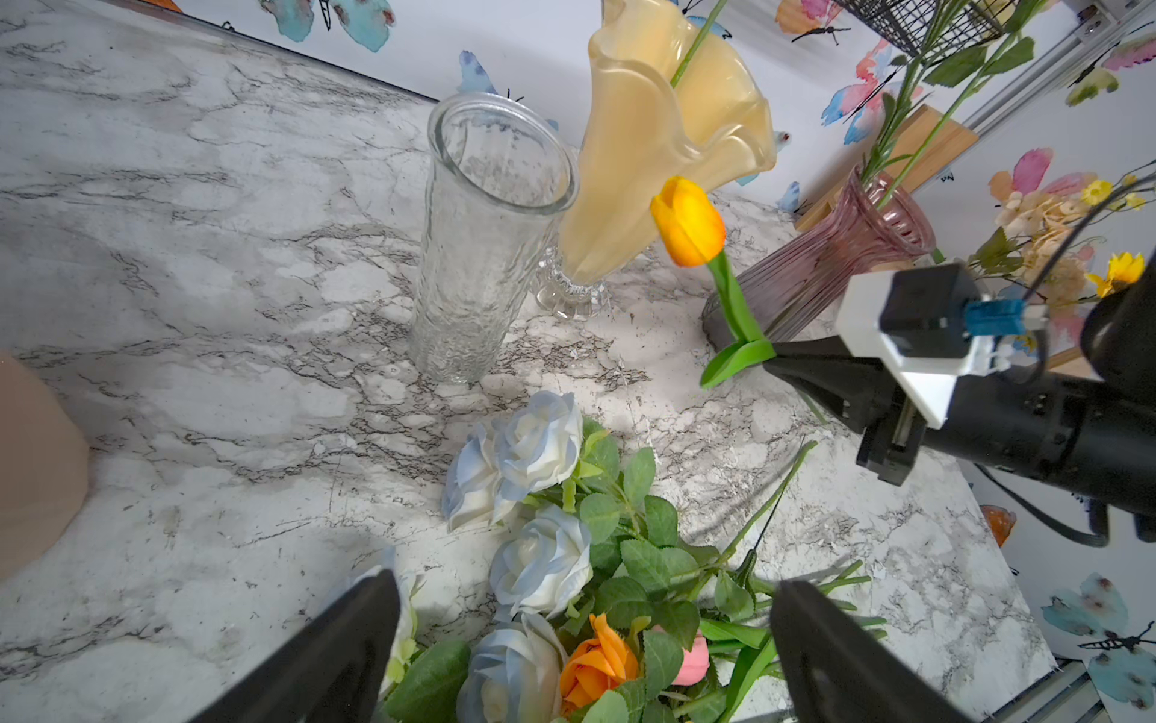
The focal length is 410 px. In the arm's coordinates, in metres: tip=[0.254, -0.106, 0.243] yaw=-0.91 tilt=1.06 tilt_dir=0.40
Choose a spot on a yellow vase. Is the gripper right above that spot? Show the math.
Yellow vase: pixel (652, 126)
Where the gripper would land: (443, 615)
Error right in the picture ~ 0.047 m
Error up in the picture ~ 0.225 m
Picture right, in the arm's axes = (cos(yaw), sin(yaw)) = (cos(-0.91), sin(-0.91)) = (0.614, -0.790)
Picture up, in the arm's axes = (-sin(yaw), cos(yaw)) = (0.790, 0.614)
Move = error right * picture right + error up * picture up = 0.047 * (0.614, -0.790) + 0.225 * (0.790, 0.614) = (0.207, 0.101) m
Target = tip + move = (0.254, -0.106) + (0.207, 0.101) = (0.461, -0.005) m
Distance to move = sqrt(0.207**2 + 0.101**2) = 0.230 m
Lined up (within 0.02 m)? 0.230 >= 0.02, so no
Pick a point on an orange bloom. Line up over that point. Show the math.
Orange bloom: pixel (604, 664)
Where the gripper would land: (443, 615)
Error right in the picture ~ 0.073 m
Error up in the picture ~ -0.022 m
Picture right, in the arm's axes = (cos(yaw), sin(yaw)) = (cos(-0.91), sin(-0.91)) = (0.614, -0.790)
Picture up, in the arm's axes = (-sin(yaw), cos(yaw)) = (0.790, 0.614)
Move = error right * picture right + error up * picture up = 0.073 * (0.614, -0.790) + (-0.022) * (0.790, 0.614) = (0.027, -0.071) m
Target = tip + move = (0.254, -0.106) + (0.027, -0.071) = (0.281, -0.177) m
Distance to move = sqrt(0.027**2 + (-0.071)**2) = 0.076 m
Already lined up (within 0.02 m)? 0.076 >= 0.02, so no
